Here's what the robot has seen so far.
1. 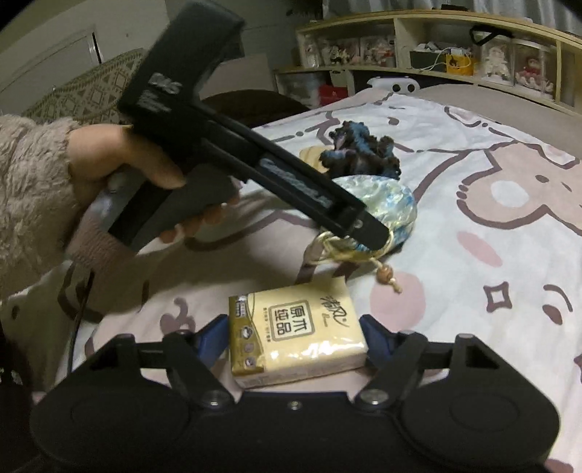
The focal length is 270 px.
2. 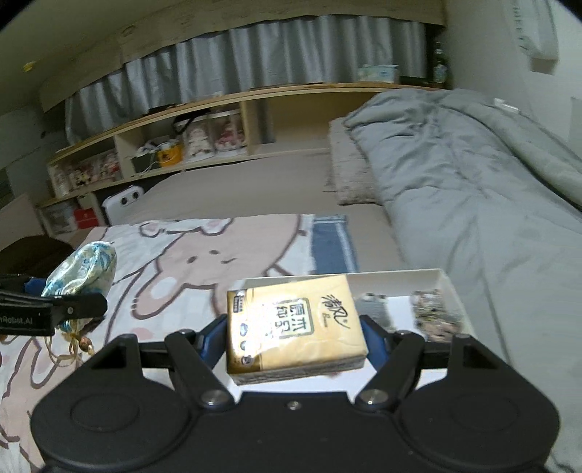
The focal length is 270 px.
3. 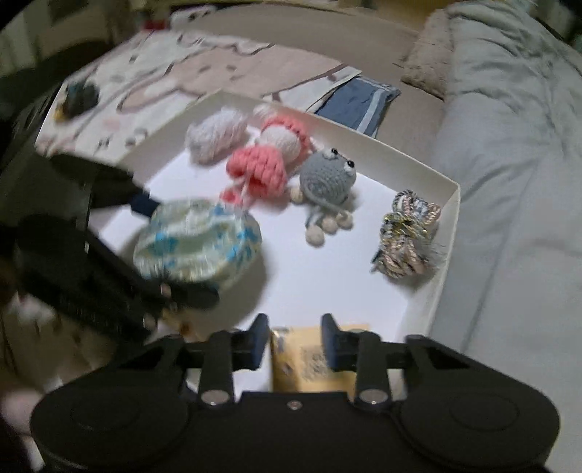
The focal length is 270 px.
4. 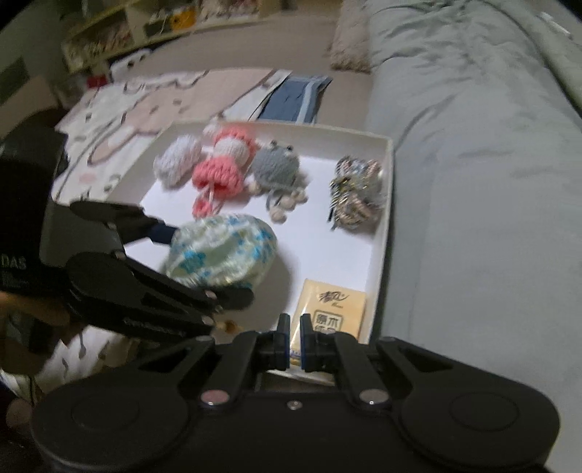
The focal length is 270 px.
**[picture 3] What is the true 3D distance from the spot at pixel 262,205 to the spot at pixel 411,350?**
roughly 0.213 meters

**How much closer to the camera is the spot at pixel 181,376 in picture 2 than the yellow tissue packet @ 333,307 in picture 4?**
0.148 meters

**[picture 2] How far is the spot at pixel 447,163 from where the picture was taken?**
roughly 0.538 meters

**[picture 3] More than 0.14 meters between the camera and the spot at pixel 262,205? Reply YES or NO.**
YES

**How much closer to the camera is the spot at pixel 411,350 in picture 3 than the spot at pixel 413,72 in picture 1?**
0.818 meters

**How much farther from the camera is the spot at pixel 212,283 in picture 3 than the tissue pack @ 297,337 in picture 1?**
0.047 meters

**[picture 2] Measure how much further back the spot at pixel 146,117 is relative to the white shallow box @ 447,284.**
roughly 0.638 meters

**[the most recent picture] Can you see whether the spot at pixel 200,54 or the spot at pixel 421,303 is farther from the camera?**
the spot at pixel 200,54

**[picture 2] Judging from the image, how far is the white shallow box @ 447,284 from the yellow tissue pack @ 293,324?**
roughly 0.326 meters

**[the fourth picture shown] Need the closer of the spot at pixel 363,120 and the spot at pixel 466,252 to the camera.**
the spot at pixel 466,252

